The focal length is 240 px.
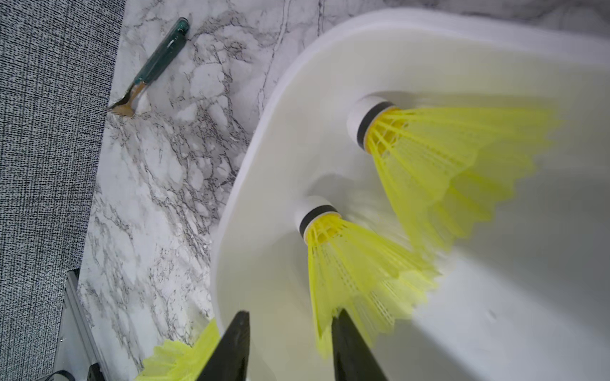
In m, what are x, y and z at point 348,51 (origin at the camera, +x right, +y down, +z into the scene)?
(0.017, -0.053, 0.100)

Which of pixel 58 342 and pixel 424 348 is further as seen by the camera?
pixel 58 342

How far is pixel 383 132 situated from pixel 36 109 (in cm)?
55.7

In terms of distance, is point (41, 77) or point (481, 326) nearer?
point (481, 326)

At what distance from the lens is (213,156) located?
9.21 inches

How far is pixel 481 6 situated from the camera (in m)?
0.126

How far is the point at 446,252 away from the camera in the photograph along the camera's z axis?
0.127 meters

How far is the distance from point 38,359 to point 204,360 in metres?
0.656

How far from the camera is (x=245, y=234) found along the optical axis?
137 mm

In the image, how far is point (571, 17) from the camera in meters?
0.110

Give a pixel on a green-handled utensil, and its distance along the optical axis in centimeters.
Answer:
[162, 58], 27.4 centimeters

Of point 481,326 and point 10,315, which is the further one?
point 10,315

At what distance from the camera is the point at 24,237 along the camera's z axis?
417 mm

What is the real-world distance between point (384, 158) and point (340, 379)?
8.0 centimetres

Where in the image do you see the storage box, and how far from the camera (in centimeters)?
(251, 169), 12.1 centimeters

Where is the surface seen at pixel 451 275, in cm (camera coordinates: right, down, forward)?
(7.4, 4.0, 12.7)

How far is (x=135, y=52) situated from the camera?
335mm

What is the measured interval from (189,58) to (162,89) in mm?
61

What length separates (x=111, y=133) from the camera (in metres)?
0.376
